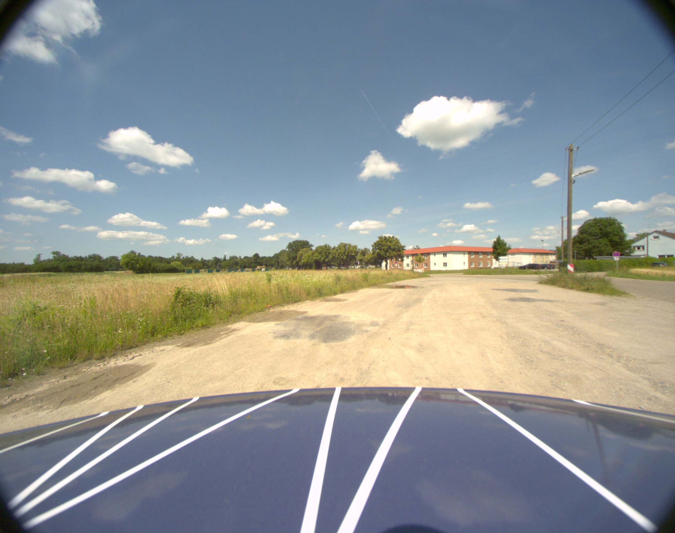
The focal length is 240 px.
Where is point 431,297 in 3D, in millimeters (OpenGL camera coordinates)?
(4887, -1475, -12569)

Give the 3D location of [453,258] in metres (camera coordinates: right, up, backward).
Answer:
(32.25, 3.00, -66.58)

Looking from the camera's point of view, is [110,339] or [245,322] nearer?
[110,339]

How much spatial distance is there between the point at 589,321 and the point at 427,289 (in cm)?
1042

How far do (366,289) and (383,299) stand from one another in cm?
601

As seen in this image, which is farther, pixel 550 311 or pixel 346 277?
pixel 346 277

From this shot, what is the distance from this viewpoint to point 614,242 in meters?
69.8

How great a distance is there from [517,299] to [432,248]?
68899 millimetres

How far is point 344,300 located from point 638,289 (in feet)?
49.1

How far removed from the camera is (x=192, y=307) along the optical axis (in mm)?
7551

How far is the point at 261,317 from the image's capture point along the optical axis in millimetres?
8306

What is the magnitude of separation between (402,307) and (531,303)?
5.08 meters

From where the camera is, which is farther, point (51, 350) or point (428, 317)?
point (428, 317)

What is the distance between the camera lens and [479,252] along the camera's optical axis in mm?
71821

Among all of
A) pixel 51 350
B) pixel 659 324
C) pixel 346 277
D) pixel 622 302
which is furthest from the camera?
pixel 346 277

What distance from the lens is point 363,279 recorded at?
19398 millimetres

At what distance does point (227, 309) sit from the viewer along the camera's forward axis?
8257mm

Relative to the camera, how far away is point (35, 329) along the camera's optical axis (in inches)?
202

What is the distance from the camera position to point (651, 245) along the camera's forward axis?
6908 centimetres

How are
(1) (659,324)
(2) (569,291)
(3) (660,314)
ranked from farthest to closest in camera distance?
(2) (569,291) > (3) (660,314) > (1) (659,324)

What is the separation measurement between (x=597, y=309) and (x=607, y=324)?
2.53 metres

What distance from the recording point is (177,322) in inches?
250

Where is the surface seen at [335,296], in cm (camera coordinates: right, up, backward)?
(-22, -160, -1365)
